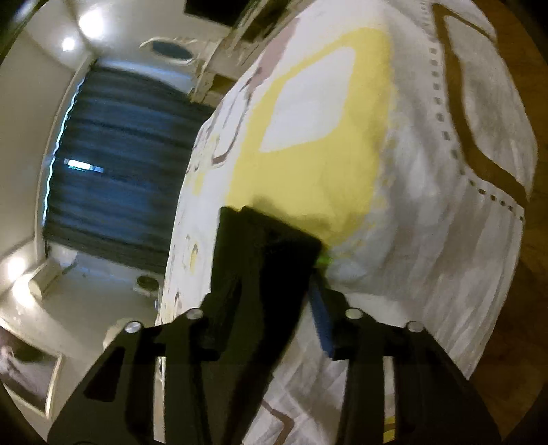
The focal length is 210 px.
Compute the depth of point x=110, y=268 in camera coordinates. Answer: About 2.55 m.
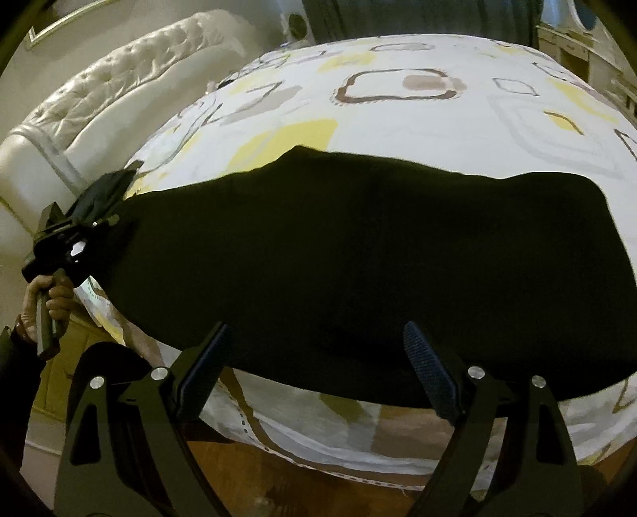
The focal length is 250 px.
Compute the depth of point x=250, y=118 in camera coordinates. Answer: About 0.48 m.
